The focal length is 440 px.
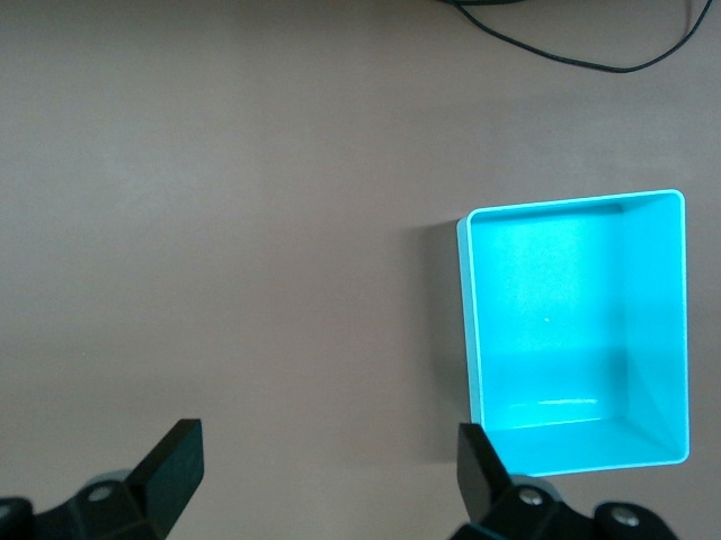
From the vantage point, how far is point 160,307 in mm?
591

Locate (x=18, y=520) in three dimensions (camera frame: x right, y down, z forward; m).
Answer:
(-0.077, 0.055, 0.096)

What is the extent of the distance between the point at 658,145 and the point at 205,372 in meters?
0.678

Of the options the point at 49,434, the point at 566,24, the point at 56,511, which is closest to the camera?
the point at 56,511

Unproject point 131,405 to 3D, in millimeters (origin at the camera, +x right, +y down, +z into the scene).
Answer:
(-325, 188, 607)

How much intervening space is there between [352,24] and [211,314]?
16.62 inches

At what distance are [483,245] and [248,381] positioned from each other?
14.59 inches

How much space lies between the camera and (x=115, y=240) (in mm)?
581

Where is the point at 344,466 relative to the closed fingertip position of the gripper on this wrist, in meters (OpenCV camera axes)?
(-0.016, 0.216, 0.451)

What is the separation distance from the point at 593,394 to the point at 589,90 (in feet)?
1.341

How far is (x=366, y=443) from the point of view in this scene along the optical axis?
0.612 metres

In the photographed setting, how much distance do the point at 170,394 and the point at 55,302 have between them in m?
0.200

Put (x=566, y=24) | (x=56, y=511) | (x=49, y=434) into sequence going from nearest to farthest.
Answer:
(x=56, y=511) < (x=566, y=24) < (x=49, y=434)

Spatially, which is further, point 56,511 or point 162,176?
point 162,176

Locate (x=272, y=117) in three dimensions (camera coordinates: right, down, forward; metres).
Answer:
(-0.118, -0.200, 0.563)

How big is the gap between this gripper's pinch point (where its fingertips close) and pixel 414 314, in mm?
434

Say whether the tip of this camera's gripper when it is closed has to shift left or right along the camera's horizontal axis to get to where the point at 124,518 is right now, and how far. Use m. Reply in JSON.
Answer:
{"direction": "left", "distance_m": 0.043}

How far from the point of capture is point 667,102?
1.834 ft

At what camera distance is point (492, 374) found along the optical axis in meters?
0.599

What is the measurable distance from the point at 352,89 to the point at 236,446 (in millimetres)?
512

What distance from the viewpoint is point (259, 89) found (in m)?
0.559

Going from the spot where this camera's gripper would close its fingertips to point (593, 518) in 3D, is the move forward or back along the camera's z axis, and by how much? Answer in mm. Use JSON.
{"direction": "back", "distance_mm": 64}

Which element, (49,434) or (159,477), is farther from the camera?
(49,434)

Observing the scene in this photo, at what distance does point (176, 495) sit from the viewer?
0.129 m

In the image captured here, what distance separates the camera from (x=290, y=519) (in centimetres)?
62.4

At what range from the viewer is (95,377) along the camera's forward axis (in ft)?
1.976

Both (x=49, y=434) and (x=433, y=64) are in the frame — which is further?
(x=49, y=434)
